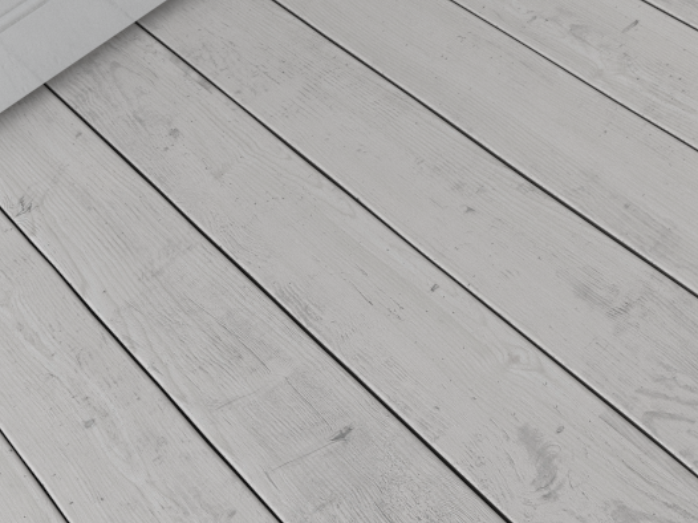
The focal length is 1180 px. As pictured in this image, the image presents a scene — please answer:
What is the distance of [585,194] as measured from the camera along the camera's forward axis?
4.88ft

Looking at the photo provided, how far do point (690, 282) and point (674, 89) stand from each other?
0.31 meters

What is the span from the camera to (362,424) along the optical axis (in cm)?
137

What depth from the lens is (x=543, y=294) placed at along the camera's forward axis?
142 cm

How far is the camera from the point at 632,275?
55.3 inches

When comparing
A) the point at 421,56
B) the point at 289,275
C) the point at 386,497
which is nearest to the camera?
the point at 386,497

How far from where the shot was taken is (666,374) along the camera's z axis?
4.33 ft

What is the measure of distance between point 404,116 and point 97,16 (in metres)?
0.51

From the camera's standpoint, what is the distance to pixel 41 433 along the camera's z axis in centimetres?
145

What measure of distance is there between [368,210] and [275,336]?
0.22 metres

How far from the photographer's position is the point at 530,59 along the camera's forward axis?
1.64m

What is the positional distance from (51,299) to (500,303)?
592mm

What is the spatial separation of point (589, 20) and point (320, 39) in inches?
15.8

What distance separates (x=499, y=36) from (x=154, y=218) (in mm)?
556

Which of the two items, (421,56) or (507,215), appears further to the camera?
(421,56)

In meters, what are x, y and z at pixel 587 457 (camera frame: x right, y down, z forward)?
(0.26, 0.21, 1.28)

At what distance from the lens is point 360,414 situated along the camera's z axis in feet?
4.51

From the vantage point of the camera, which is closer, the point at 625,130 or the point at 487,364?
the point at 487,364

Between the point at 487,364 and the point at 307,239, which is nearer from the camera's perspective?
the point at 487,364

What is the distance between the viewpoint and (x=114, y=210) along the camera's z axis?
1.64 m

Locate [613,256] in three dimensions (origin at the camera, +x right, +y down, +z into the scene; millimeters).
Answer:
(322, -6, 1425)

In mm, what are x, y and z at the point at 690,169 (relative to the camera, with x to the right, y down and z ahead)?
(435, -117, 1476)

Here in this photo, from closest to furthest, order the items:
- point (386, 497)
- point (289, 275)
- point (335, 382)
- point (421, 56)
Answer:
1. point (386, 497)
2. point (335, 382)
3. point (289, 275)
4. point (421, 56)
